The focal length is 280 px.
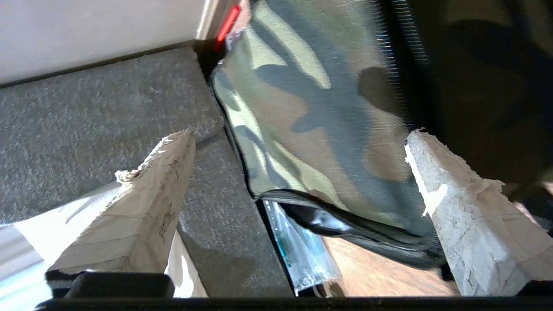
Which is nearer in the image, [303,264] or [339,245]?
[339,245]

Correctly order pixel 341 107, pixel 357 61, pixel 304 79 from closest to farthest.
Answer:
pixel 357 61 < pixel 341 107 < pixel 304 79

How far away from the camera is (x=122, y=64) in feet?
2.108

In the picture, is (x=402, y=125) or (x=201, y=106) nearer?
(x=402, y=125)

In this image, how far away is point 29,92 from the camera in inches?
22.45

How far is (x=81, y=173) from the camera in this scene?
1.962ft

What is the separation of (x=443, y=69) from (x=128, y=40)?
660mm

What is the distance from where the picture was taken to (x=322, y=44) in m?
0.162

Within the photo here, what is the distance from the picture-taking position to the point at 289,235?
0.704 m

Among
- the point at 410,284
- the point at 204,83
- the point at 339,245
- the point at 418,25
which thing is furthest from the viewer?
the point at 204,83

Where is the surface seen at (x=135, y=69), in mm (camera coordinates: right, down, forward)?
(-333, -207, 651)

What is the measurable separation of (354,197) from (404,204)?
0.043m

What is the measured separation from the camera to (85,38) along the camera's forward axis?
52.8 centimetres

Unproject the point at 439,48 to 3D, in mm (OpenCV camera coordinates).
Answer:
(75, -51, 127)

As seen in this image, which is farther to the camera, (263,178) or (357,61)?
(263,178)

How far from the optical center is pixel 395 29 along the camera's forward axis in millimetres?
124

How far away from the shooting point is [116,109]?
24.81 inches

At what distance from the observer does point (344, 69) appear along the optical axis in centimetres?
15.5

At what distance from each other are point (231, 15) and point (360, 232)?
0.585 meters

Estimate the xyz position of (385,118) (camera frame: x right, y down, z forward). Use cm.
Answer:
(5.7, -2.0, 14.5)

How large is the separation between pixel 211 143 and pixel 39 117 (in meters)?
0.365

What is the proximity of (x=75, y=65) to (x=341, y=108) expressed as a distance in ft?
2.208

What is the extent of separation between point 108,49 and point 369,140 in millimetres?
651
